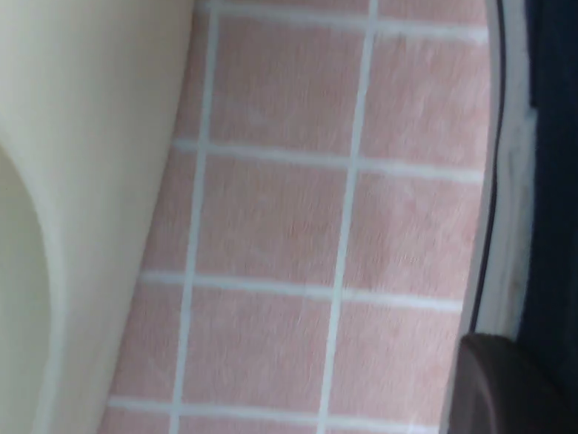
what is distance of the surface at (350, 270) to the camera
No need to be exact.
Answer: It's 22 cm away.
Of the surface at (364, 268) and the surface at (143, 225), which has the smaller depth?
Answer: Going with the surface at (143, 225).
Of the surface at (363, 416) and the surface at (27, 408), which one is farther from the camera?
Answer: the surface at (363, 416)
If you stretched a string from the surface at (143, 225) straight to the surface at (350, 270), how long would it be? No need to be exact.
Answer: Estimated: 7 cm.
Checking: how far is the surface at (195, 226) from my camera right now? No need to be exact.
Answer: It's roughly 21 cm from the lens.
